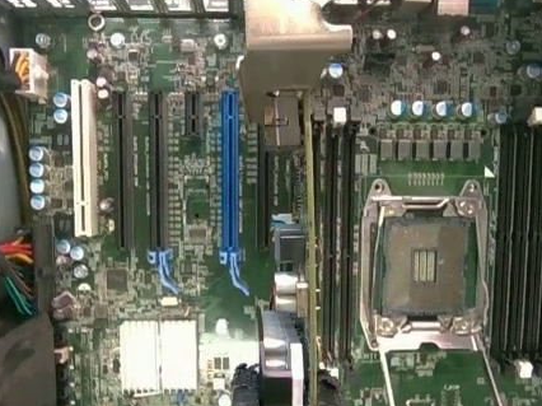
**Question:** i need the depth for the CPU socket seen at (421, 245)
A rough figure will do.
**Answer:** 0.30 m.

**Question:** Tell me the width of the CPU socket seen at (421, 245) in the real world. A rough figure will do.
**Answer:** 0.07 m.

